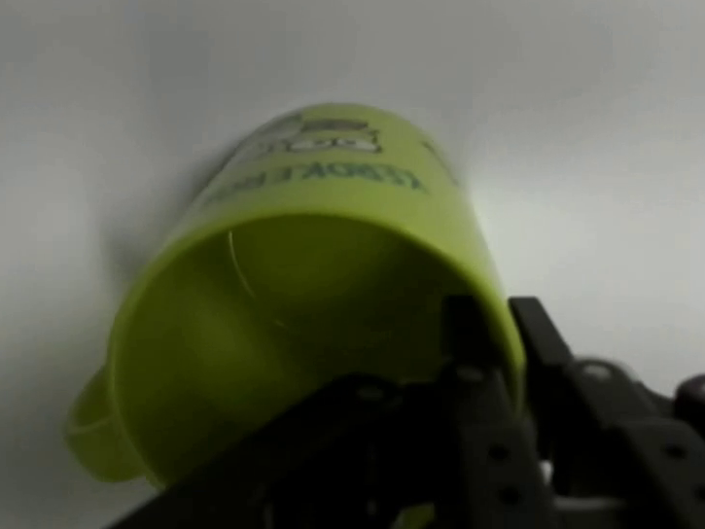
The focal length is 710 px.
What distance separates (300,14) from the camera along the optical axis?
20.5cm

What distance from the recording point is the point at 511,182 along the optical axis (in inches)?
8.84

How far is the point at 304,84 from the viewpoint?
0.703ft

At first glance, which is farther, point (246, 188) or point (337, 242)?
point (337, 242)

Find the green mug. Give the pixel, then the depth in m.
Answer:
(296, 276), 0.213 m

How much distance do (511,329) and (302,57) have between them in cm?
11.3

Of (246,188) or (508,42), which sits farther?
(508,42)

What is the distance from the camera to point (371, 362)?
0.209 metres

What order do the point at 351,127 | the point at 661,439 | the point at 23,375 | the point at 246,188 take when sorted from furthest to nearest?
the point at 23,375 → the point at 351,127 → the point at 246,188 → the point at 661,439

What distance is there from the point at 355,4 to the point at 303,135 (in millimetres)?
60

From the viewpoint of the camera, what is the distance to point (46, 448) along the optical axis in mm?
283

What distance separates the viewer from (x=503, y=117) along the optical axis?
215 mm

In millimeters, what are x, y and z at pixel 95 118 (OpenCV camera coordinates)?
(-79, -45, 222)

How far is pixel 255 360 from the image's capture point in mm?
194

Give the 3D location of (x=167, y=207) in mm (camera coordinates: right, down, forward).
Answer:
(-60, -19, 234)

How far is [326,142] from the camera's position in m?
0.159

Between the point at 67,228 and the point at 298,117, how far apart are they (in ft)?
0.308

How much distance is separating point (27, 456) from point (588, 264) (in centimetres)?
22.6
